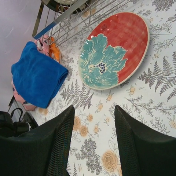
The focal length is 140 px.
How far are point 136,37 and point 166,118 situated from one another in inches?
7.61

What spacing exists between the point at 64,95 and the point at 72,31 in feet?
0.868

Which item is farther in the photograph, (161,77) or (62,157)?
(161,77)

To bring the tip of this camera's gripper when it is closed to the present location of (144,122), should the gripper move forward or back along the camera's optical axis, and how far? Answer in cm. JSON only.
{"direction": "forward", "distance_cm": 13.0}

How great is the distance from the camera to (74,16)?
1.976ft

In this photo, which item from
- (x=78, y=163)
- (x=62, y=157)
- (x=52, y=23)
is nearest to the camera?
(x=62, y=157)

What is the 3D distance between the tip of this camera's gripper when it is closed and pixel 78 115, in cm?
27.3

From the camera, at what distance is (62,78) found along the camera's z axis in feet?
1.678

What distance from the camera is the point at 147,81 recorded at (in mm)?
299

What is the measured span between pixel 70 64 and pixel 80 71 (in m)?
0.111

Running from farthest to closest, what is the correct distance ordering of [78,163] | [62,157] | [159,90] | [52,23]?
[52,23] → [78,163] → [159,90] → [62,157]

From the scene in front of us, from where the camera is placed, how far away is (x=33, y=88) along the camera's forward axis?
1.712 feet

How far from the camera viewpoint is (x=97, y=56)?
0.413 metres

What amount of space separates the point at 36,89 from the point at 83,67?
0.200m

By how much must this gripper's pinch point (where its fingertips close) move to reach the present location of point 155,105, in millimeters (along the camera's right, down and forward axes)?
(126, 14, 124)

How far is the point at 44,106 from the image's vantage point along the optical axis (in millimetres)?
531

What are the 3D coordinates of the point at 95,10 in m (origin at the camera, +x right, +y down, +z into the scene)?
(0.028, -0.275, 0.510)

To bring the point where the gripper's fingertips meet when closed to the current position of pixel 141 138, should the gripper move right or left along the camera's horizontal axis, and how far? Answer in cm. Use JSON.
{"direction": "right", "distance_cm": 1.8}

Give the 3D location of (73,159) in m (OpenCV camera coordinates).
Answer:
(-0.039, 0.191, 0.379)

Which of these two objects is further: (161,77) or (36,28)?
(36,28)

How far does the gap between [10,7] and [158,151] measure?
2.613 ft

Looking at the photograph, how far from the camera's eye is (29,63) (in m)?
0.561

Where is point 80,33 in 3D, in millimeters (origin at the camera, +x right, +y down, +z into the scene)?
(-27, -202, 534)

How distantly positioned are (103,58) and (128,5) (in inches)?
6.70

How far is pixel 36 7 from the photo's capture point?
704 millimetres

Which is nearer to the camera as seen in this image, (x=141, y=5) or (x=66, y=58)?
(x=141, y=5)

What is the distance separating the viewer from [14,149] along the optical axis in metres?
0.047
